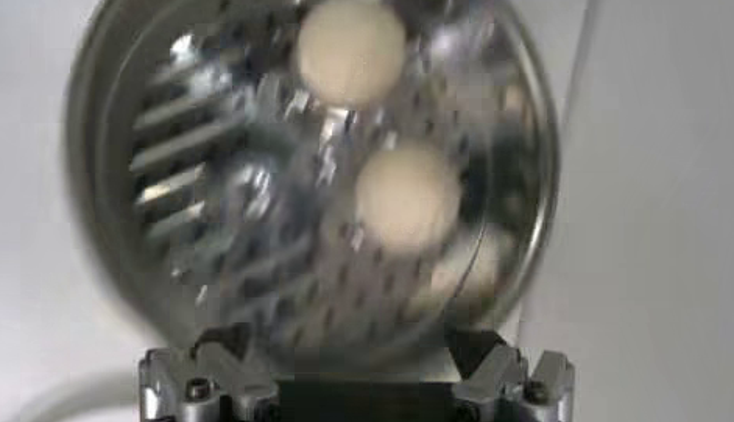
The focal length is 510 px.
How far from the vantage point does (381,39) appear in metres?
0.337

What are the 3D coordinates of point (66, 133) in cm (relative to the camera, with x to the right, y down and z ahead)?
(-15.5, -4.0, 25.0)

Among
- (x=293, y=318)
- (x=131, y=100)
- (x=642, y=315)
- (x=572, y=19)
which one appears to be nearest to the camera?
(x=131, y=100)

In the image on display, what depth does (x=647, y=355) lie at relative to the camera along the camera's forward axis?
0.561 metres

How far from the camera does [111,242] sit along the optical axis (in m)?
0.274

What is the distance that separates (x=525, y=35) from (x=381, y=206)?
144 millimetres

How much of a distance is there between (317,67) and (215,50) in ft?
0.235

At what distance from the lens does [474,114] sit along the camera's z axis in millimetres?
400

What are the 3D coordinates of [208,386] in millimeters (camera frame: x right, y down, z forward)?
(-47, 51, 145)

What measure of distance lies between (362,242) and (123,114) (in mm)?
182

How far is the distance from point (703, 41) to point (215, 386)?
2.177ft

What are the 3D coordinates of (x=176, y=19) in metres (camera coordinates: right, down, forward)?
(-0.128, -0.129, 0.333)

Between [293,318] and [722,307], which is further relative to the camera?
[722,307]

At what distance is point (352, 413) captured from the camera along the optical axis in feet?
0.493

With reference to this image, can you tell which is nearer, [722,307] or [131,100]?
[131,100]

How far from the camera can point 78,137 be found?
0.832 ft

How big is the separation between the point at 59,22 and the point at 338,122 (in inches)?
11.42

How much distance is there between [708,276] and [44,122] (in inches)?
27.47

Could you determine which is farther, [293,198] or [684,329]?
[684,329]

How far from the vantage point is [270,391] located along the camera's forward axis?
147mm

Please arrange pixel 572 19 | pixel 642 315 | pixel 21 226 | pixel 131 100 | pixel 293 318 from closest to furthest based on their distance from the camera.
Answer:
1. pixel 131 100
2. pixel 293 318
3. pixel 21 226
4. pixel 642 315
5. pixel 572 19

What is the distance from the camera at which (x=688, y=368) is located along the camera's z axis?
57.4cm

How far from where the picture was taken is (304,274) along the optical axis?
35.5 centimetres
